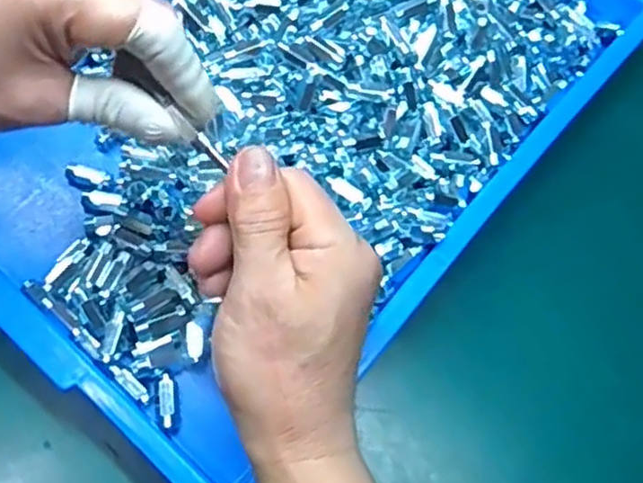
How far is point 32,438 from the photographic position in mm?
367

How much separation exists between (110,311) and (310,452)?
0.15 m

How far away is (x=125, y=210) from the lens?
40.4 centimetres

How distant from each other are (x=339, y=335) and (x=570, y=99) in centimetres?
24.2

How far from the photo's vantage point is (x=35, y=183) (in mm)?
414

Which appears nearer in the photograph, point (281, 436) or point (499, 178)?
point (281, 436)

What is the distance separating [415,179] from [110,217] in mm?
176

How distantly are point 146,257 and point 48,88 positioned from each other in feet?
0.45

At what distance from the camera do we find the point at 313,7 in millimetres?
448

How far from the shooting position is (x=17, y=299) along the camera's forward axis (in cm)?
36.3

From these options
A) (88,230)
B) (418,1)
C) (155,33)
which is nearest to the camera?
(155,33)

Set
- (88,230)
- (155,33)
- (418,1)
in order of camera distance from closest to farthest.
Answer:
1. (155,33)
2. (88,230)
3. (418,1)

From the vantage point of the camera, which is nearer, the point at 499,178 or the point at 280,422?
the point at 280,422

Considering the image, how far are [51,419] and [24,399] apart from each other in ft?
0.06

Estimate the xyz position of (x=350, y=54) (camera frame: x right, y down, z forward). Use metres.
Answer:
(0.017, -0.114, 0.431)

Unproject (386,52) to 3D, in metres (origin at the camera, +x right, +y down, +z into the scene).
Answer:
(0.039, -0.115, 0.430)

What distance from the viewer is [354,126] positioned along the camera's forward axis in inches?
16.55

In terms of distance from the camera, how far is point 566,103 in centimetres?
43.7

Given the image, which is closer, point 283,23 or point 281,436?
point 281,436

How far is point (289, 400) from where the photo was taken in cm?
28.0

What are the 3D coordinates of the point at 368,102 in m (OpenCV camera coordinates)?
(0.028, -0.083, 0.424)

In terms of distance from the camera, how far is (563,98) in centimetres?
44.1

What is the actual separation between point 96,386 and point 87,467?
0.05 meters
